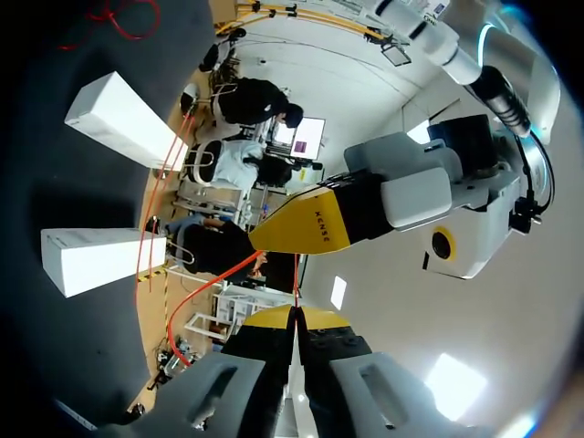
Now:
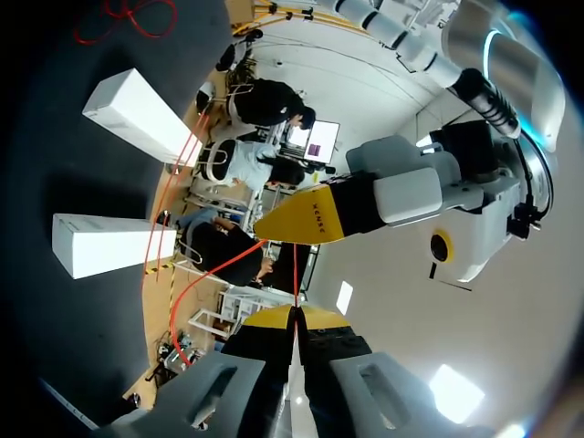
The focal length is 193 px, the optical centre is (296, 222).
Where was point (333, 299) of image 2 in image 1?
[327, 295]
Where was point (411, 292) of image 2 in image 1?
[404, 284]
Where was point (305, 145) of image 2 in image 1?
[291, 142]
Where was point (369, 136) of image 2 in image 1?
[355, 130]
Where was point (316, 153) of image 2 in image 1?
[302, 150]
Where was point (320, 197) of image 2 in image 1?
[324, 203]
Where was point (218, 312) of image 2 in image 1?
[213, 315]
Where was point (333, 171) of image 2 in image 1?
[320, 166]
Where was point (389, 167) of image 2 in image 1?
[394, 167]
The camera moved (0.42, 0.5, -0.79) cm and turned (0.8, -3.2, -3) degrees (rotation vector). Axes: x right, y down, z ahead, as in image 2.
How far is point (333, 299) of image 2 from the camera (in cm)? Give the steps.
In image 1: (327, 295)
Lens distortion: small
Corrected for the turn = (327, 295) rotated by (-0.8, 3.2, 3) degrees = (334, 301)
Disparity in y = 301 - 299 = 2 px, too small to triangulate
Depth: about 411.4 cm
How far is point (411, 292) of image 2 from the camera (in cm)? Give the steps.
In image 1: (404, 284)
Lens distortion: too large to triangulate
Depth: about 178.4 cm
